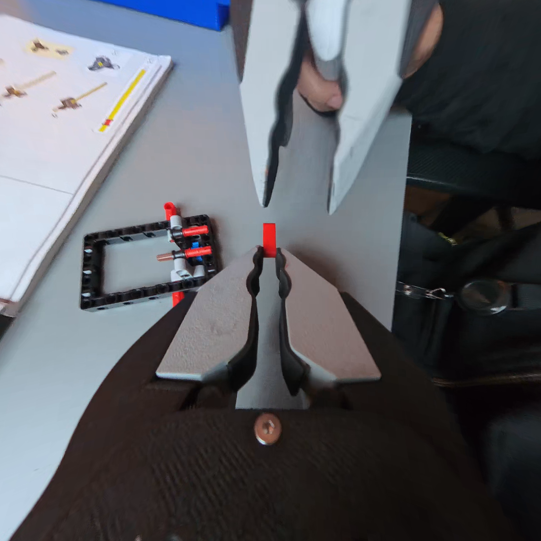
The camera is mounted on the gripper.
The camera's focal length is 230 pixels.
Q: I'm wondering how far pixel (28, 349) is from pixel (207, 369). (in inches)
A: 6.0 inches
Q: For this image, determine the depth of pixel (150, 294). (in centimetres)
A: 14.8 centimetres
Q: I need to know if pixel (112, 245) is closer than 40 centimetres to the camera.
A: yes
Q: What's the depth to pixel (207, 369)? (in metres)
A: 0.066 metres
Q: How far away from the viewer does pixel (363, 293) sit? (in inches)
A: 6.6 inches
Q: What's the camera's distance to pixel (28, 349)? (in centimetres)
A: 14.0 centimetres
